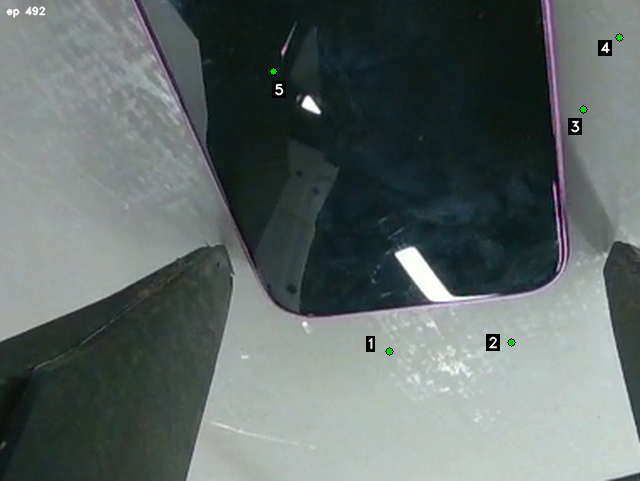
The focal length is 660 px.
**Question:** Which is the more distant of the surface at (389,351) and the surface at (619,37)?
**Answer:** The surface at (389,351).

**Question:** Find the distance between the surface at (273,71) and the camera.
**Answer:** 120 millimetres.

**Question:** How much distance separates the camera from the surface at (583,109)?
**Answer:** 124 millimetres.

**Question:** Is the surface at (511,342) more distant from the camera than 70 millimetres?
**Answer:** Yes.

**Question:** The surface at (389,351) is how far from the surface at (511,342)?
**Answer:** 32 millimetres.

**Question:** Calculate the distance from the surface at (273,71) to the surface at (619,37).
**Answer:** 65 millimetres.

